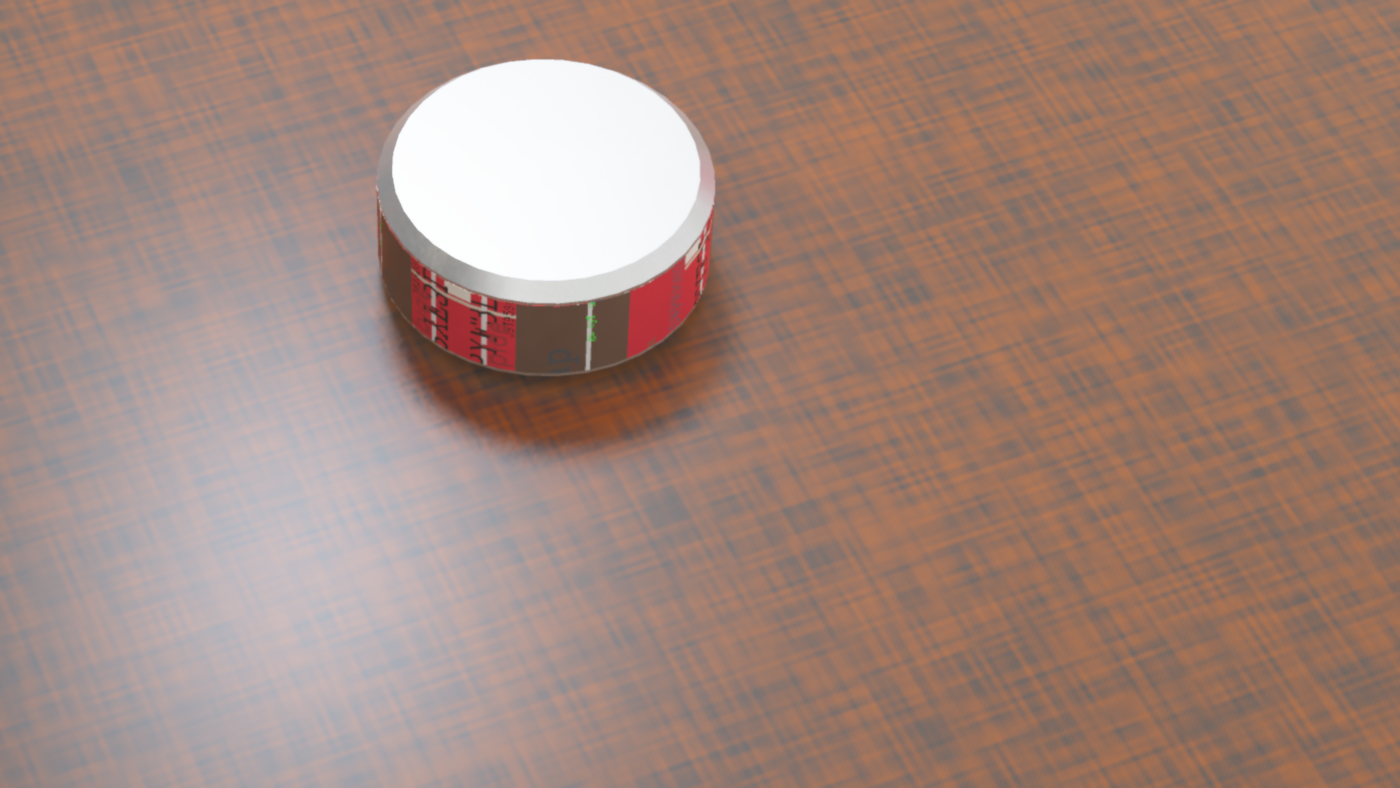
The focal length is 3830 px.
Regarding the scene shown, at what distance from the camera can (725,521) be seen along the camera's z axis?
93.2 cm

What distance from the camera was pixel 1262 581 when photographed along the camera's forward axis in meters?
0.93

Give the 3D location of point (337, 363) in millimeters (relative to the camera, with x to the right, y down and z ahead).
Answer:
(-91, -8, 959)

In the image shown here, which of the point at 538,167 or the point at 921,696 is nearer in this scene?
the point at 921,696

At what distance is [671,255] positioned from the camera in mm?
945

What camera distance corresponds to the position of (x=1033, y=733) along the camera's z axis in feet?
2.93

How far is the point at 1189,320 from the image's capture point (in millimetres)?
983

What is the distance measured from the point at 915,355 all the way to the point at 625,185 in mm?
86

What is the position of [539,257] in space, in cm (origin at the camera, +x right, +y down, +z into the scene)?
(-3.9, -3.3, 93.8)

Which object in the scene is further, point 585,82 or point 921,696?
point 585,82

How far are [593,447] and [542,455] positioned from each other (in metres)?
0.01

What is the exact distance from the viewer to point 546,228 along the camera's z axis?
94.5 cm

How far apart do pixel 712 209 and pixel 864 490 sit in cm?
8.2

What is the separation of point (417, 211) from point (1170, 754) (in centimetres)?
22.8

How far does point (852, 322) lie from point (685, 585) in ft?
0.32

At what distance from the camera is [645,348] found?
3.149ft

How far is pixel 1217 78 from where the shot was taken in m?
1.04

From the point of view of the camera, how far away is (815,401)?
0.96 m

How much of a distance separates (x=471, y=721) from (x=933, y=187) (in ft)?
0.69

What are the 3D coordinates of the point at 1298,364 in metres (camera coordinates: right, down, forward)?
(0.152, -0.008, 0.974)
